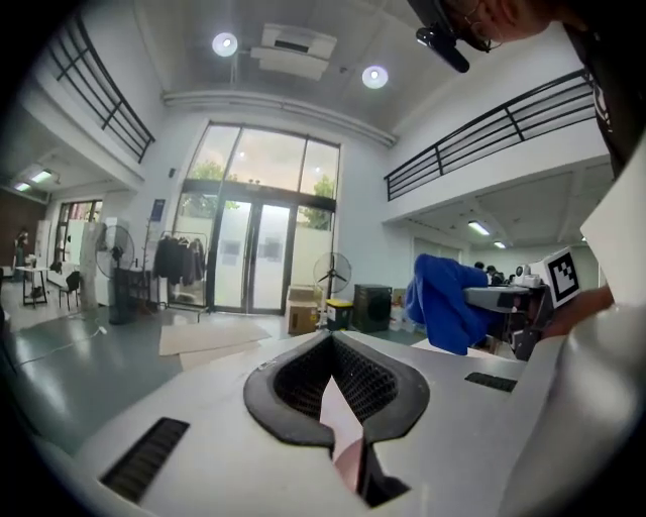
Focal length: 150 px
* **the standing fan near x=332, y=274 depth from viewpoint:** 288.3 centimetres
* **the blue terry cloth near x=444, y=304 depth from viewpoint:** 18.8 centimetres
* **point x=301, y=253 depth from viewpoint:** 327.6 centimetres
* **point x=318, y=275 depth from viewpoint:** 296.2 centimetres
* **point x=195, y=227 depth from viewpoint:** 248.9 centimetres
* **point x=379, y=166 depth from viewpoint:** 377.8 centimetres
